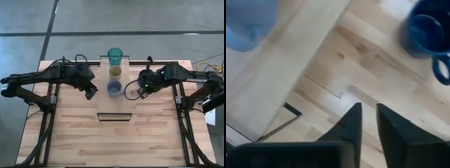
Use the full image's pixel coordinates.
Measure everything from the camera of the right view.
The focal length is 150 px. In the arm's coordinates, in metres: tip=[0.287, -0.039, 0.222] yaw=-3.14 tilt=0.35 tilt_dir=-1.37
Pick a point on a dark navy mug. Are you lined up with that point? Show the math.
Dark navy mug: pixel (436, 28)
Going straight down, the gripper lands at: (370, 90)
Error right in the picture ≈ 0.142 m
Error up in the picture ≈ 0.138 m
Picture right, in the arm's axes = (cos(yaw), sin(yaw)) = (cos(-3.14), sin(-3.14)) = (-1.000, -0.002)
Picture up, in the arm's axes = (-sin(yaw), cos(yaw)) = (0.002, -1.000)
Move = error right × picture right + error up × picture up = 0.142 × (-1.000, -0.002) + 0.138 × (0.002, -1.000) = (-0.142, -0.138) m
Goal = tip + move = (0.287, -0.039) + (-0.142, -0.138) = (0.145, -0.177) m
Length of the move = √((-0.142)² + (-0.138)²) = 0.198 m
Lined up (within 0.02 m)? 0.198 ≥ 0.02, so no
